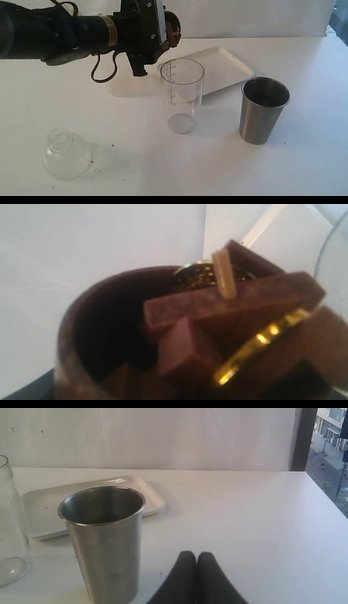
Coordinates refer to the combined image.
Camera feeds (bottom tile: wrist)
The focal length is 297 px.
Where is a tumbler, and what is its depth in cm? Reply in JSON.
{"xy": [105, 545], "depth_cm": 30.2}
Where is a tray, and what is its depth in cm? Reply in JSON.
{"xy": [42, 512], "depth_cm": 55.2}
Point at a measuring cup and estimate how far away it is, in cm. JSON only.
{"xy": [109, 557], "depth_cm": 31.2}
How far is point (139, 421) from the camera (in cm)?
70.4
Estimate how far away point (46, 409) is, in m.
0.69
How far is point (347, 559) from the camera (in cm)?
44.5
